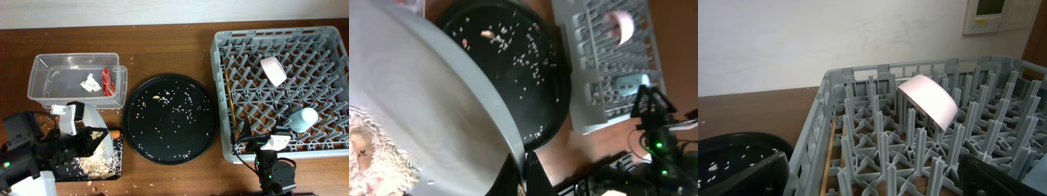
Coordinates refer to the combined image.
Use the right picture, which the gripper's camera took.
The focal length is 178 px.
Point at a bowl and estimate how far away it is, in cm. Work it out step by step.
Position in the image: (930, 100)
Edges: (909, 79), (953, 119)
Size in the image = √((953 - 909)² + (119 - 79)²) = 59 px
Actual size ≈ 10.3 cm
Distance from the camera = focal length · actual size / size in the image = 178 · 10.3 / 59 = 31.1 cm
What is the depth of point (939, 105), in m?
0.292
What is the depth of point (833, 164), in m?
0.308
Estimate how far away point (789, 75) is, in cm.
61.2
